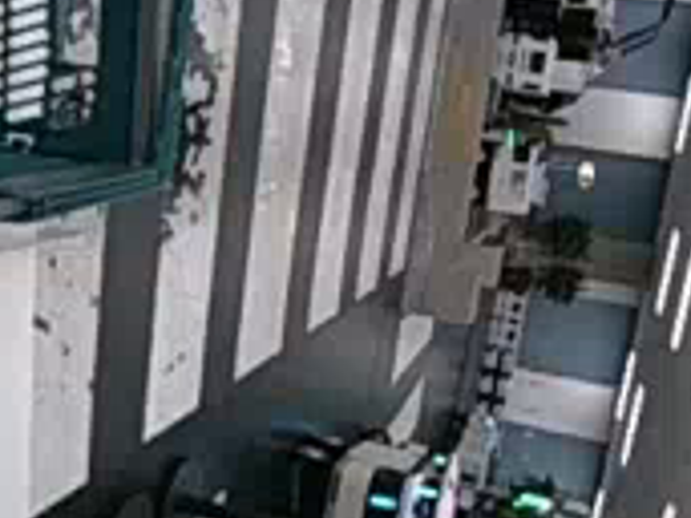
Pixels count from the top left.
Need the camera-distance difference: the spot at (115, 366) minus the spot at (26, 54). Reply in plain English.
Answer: Roughly 1.9 m farther from the camera.
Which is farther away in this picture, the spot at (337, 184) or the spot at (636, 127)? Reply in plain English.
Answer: The spot at (636, 127), it's more distant.
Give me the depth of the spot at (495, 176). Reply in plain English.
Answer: I'd say 9.1 m.
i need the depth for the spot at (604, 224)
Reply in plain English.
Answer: Around 12.7 m.
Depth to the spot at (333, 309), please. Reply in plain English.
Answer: It's roughly 4.7 m from the lens.
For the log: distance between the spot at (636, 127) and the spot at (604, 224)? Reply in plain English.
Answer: Best guess: 1.4 m.
